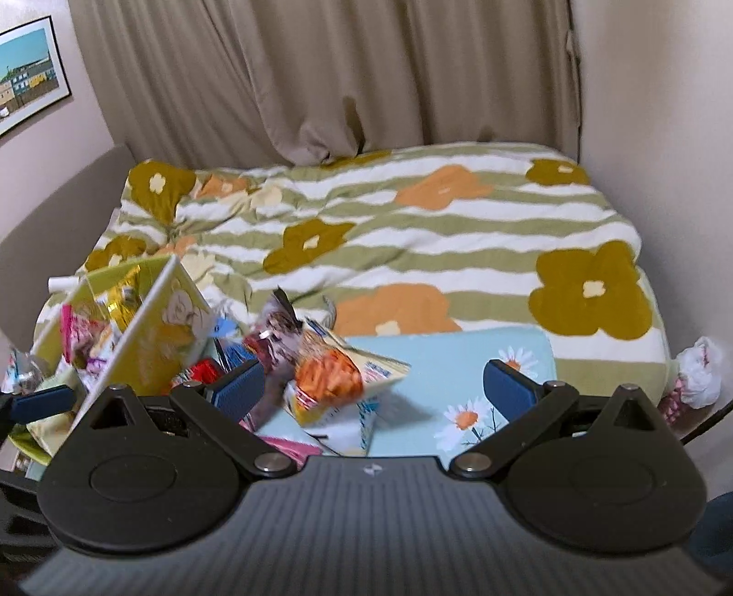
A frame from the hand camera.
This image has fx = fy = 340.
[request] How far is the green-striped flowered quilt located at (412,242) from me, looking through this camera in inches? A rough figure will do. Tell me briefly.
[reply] From the lens, the green-striped flowered quilt located at (412,242) is about 31 inches away.
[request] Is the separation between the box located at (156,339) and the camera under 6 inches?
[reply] no
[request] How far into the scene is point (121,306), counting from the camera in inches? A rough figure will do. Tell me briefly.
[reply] From where the picture was taken, point (121,306) is about 13 inches away.
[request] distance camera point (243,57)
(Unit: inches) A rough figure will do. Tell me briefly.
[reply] Looking through the camera, point (243,57) is about 41 inches away.
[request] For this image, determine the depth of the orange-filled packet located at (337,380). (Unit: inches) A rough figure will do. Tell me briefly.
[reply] In camera coordinates, the orange-filled packet located at (337,380) has a depth of 10 inches.
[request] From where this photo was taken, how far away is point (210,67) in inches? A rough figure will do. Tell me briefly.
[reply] Point (210,67) appears at a camera distance of 43 inches.
